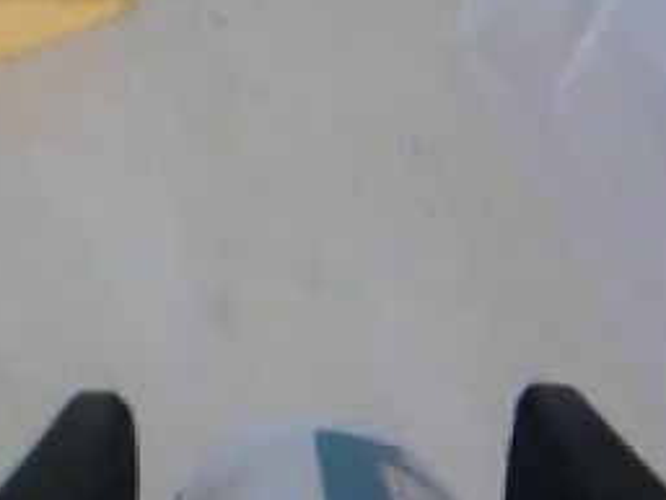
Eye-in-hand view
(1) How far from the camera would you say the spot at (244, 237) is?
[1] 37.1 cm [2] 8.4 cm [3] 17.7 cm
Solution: [1] 37.1 cm
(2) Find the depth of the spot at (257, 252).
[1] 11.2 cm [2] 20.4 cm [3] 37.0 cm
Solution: [3] 37.0 cm
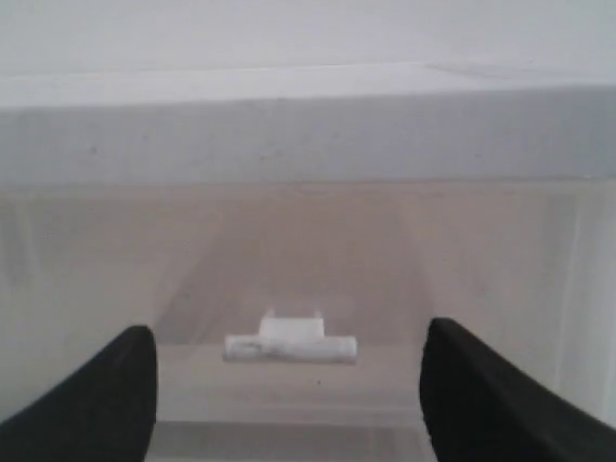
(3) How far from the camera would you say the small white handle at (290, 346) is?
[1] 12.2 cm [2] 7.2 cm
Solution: [1] 12.2 cm
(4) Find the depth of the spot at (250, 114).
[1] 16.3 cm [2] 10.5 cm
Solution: [2] 10.5 cm
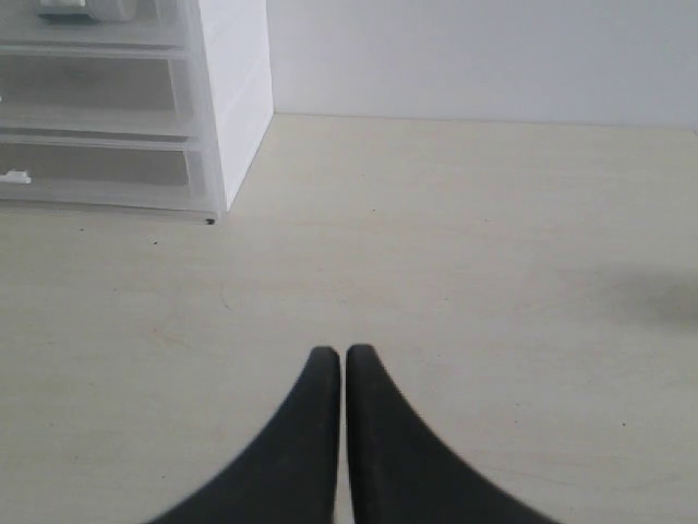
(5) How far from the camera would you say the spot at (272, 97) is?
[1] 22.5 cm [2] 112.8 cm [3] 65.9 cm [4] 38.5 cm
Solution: [3] 65.9 cm
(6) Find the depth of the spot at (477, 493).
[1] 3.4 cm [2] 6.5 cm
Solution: [2] 6.5 cm
